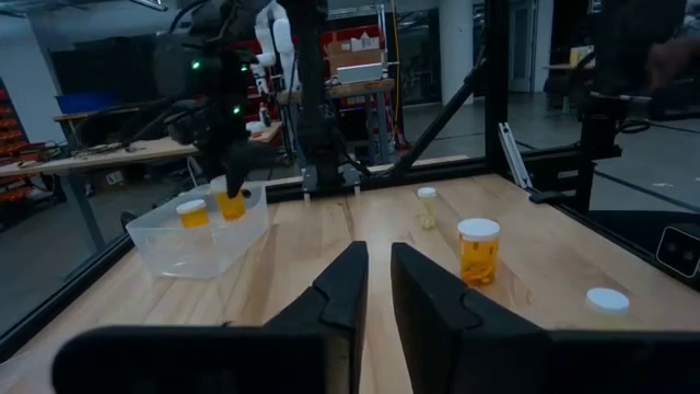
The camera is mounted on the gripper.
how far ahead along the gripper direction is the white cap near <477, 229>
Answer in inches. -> Something like 10.5 in.
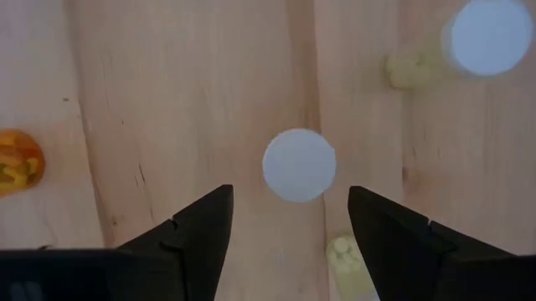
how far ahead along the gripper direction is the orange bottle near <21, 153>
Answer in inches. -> Something like 1.9 in.
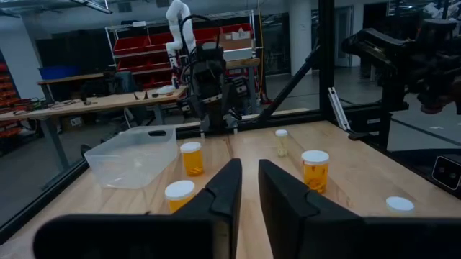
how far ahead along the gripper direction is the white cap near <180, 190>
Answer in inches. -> Something like 7.9 in.
